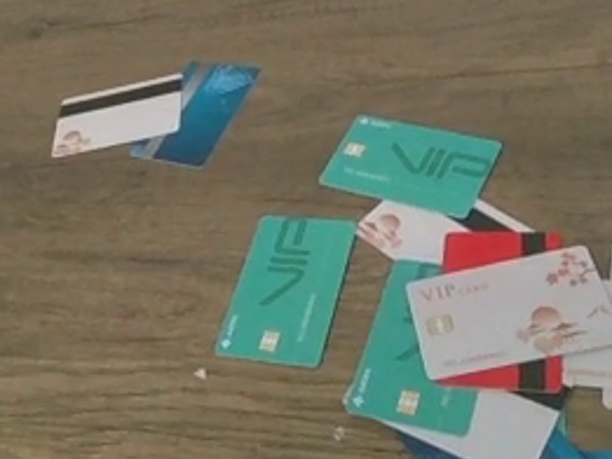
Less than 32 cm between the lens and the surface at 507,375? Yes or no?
no

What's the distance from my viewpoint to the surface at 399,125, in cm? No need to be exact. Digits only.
52

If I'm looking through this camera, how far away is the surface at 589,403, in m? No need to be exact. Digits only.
0.40

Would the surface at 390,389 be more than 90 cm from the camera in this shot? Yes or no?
no

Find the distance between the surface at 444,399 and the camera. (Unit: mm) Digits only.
410

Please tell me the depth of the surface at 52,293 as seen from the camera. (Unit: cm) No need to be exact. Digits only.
50

